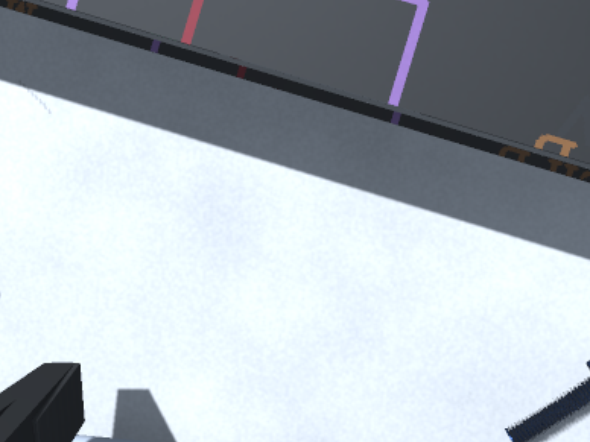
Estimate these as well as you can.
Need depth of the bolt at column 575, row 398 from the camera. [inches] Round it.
5in

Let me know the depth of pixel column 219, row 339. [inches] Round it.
5in

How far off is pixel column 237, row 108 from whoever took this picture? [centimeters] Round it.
13cm

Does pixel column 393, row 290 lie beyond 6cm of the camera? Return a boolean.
true

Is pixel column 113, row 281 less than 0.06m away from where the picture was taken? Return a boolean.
false

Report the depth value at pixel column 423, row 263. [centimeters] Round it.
12cm

